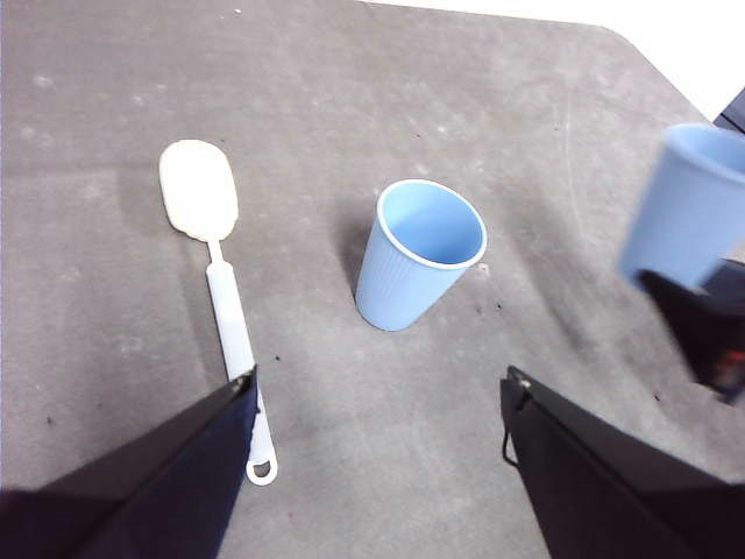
Q: By how much, and which way, is the cup at pixel column 427, row 235 off to the side of the gripper? In centimeters, please. Format: JSON Use signs: + is right.
A: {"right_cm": 3.8}
Q: What is the remaining forward travel for the fingers to reach the cup at pixel column 427, row 235? In centimeters, please. Format: JSON
A: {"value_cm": 32.1}
